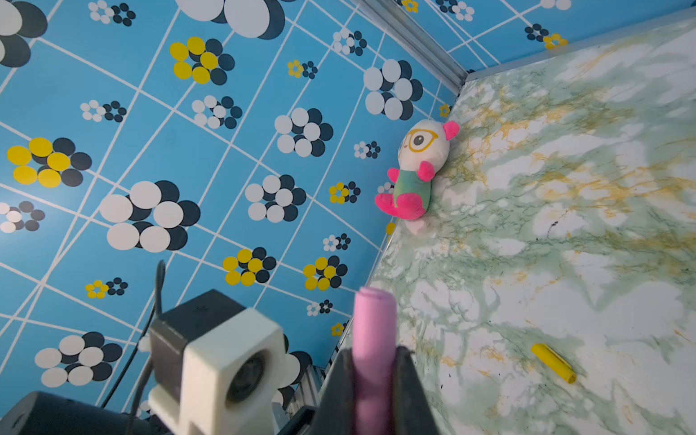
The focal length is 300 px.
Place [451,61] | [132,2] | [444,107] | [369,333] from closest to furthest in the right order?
1. [369,333]
2. [132,2]
3. [451,61]
4. [444,107]

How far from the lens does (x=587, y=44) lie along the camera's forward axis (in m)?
0.404

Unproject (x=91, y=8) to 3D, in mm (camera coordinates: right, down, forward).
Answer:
(-397, -305, 471)

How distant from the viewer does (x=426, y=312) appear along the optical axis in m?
0.474

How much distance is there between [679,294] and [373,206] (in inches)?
20.49

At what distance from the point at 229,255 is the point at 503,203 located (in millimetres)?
514

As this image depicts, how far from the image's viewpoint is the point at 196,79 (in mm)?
540

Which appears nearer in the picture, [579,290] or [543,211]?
[579,290]

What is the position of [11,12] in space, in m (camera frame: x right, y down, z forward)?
(-0.483, -0.277, 0.446)

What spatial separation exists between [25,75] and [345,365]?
0.658 m

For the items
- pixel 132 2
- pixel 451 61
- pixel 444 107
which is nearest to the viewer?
pixel 132 2

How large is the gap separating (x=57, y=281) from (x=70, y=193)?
0.143 m

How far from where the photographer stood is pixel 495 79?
0.543 m

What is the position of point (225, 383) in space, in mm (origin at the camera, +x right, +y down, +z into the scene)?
(-42, 53, 111)

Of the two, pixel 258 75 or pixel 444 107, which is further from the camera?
pixel 444 107

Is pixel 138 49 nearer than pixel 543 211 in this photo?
No

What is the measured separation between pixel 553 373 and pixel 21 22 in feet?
2.649

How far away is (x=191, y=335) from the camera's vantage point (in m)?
0.122

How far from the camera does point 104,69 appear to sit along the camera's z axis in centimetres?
49.4

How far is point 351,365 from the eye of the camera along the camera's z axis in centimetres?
8.7

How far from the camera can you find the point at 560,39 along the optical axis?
45.4cm

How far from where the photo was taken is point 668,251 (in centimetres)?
24.8

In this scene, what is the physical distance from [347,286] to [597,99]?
0.567 meters
